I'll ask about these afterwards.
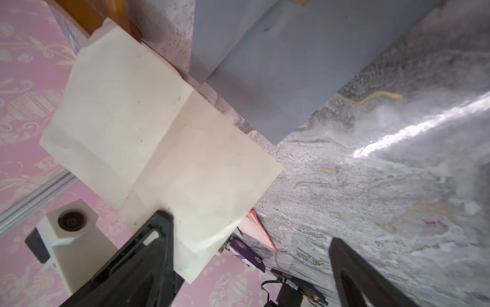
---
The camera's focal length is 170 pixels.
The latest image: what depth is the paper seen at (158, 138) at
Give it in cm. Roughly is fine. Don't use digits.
fifteen centimetres

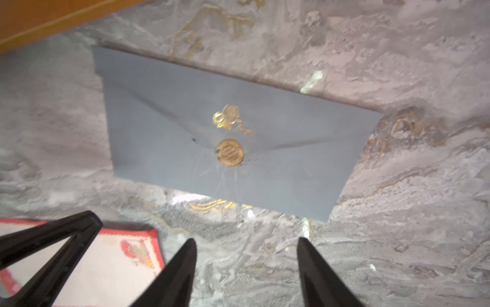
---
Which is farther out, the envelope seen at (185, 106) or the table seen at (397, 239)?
the table

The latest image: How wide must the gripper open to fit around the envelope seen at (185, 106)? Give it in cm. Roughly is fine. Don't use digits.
eleven centimetres

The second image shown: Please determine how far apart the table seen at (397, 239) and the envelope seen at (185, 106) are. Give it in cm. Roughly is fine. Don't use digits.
twenty-five centimetres

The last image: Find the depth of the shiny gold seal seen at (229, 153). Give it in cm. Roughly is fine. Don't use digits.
fifteen centimetres

